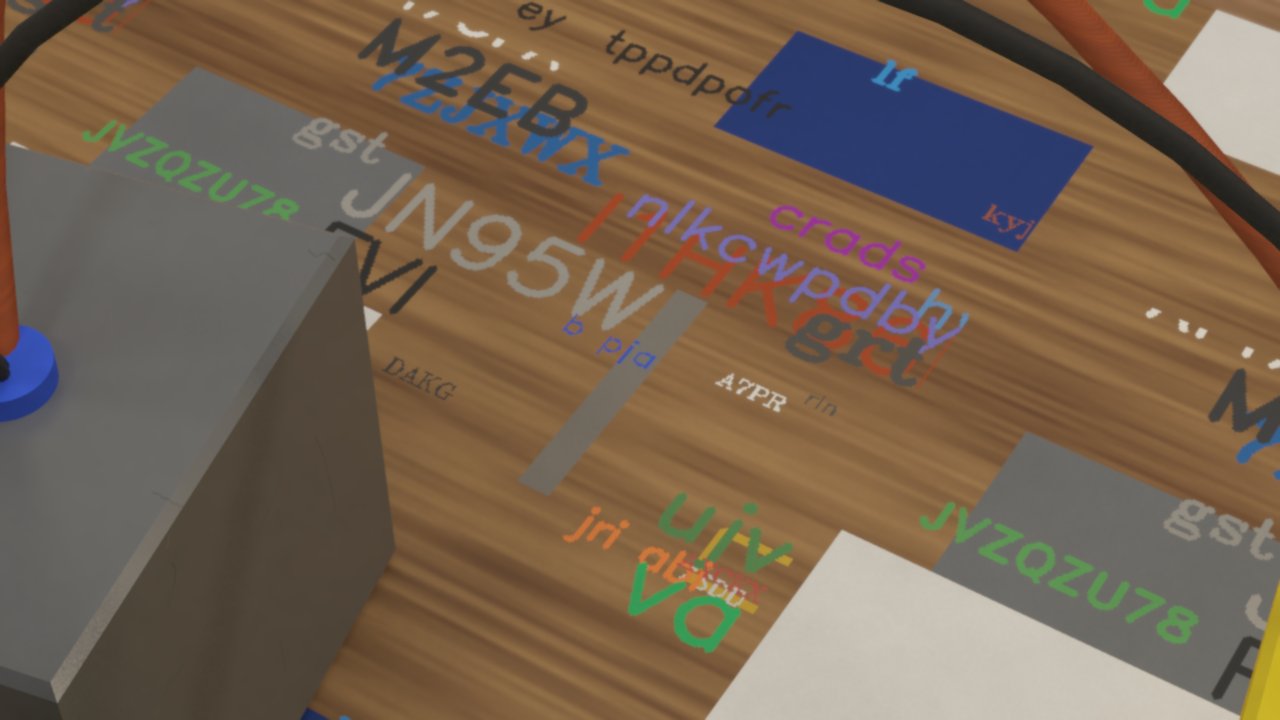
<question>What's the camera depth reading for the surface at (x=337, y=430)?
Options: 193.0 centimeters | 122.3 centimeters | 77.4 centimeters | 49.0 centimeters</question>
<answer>49.0 centimeters</answer>
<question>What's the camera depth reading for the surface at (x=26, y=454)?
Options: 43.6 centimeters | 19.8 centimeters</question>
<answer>43.6 centimeters</answer>
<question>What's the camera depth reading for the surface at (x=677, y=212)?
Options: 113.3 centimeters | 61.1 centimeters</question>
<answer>61.1 centimeters</answer>
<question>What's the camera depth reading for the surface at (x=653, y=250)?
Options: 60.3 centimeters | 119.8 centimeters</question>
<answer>60.3 centimeters</answer>
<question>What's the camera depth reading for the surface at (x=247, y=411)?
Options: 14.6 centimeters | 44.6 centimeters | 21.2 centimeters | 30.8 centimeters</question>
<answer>44.6 centimeters</answer>
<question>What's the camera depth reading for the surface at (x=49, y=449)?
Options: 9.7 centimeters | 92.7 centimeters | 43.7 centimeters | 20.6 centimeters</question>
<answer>43.7 centimeters</answer>
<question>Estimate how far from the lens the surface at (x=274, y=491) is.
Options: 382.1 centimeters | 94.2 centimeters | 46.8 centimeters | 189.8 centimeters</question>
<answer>46.8 centimeters</answer>
